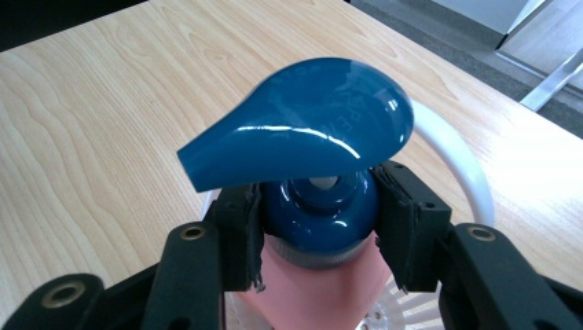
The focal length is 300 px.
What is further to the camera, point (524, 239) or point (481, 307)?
point (524, 239)

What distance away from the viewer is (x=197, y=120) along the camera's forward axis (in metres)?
0.287

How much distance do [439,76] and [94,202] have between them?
14.00 inches

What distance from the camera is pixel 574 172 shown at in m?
0.260

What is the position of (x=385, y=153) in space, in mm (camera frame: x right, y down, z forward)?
(19, -2, 59)

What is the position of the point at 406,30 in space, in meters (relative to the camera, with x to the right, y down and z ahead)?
(0.532, -0.617, 1.371)

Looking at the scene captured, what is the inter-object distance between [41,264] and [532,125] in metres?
0.434

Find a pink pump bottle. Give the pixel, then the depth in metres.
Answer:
(314, 285), 0.091 metres

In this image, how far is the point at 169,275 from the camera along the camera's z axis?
56 mm

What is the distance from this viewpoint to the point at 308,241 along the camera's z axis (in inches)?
3.22

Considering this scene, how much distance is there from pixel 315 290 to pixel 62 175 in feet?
0.852

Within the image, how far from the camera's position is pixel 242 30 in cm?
36.7

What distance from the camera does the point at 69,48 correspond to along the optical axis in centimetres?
34.4

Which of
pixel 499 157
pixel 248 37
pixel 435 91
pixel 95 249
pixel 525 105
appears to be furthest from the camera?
pixel 525 105

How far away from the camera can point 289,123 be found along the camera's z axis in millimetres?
58

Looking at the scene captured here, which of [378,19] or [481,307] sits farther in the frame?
[378,19]

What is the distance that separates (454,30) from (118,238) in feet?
5.220

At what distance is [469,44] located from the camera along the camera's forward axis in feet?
4.303
